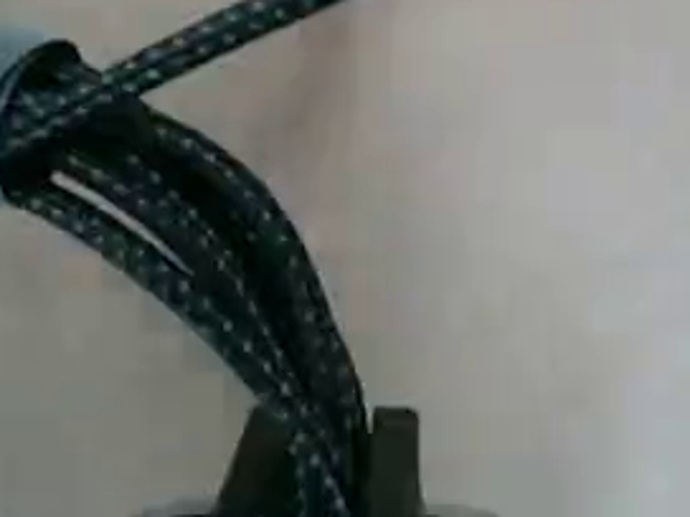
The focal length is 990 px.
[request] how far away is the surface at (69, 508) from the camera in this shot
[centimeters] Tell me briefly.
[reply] Looks like 34.7 centimetres.
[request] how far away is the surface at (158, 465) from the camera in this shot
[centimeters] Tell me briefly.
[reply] Looks like 33.4 centimetres.
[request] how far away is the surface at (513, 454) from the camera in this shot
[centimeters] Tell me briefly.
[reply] Looks like 31.8 centimetres.
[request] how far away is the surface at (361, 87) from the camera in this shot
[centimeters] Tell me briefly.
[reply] Looks like 29.0 centimetres.
